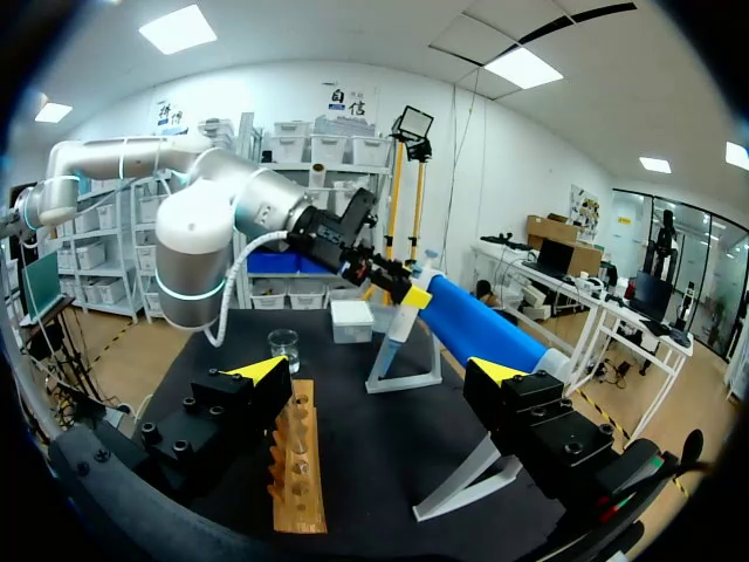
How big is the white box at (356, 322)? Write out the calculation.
Real size ≈ 10.5 cm
Edge pixels: (332, 322), (373, 322)
Apparent size = 373 - 332 = 41 px
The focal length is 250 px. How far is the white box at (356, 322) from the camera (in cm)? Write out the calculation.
Depth = focal length × real size / apparent size = 250 × 10.5 / 41 = 64.0 cm
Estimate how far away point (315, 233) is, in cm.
29.1
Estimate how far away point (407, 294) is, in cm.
28.0
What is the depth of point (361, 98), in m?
2.015
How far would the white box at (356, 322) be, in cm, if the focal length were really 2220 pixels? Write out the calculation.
Depth = focal length × real size / apparent size = 2220 × 10.5 / 41 = 568.5 cm
